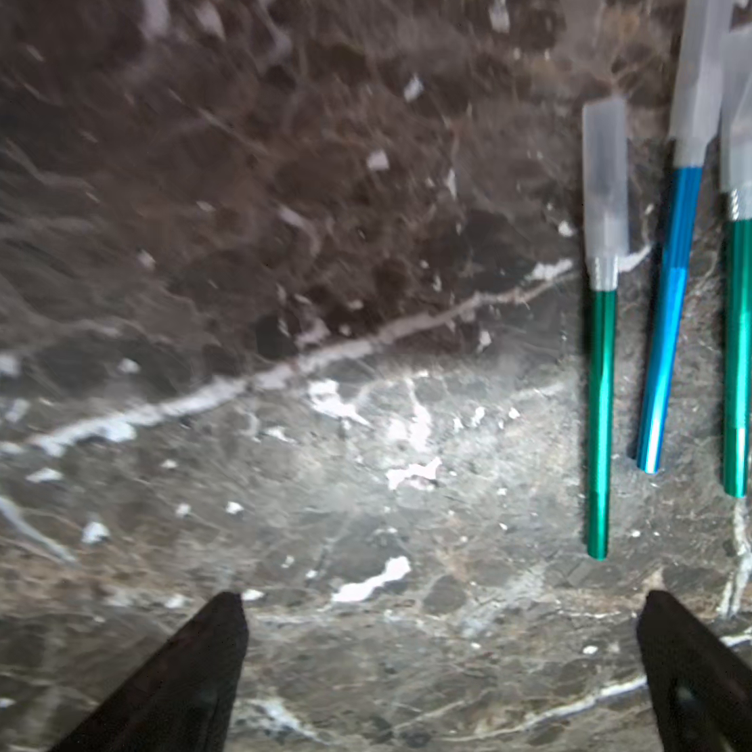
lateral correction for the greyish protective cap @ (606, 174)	5 cm to the right
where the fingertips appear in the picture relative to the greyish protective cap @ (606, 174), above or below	below
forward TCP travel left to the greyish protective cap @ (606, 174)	8 cm
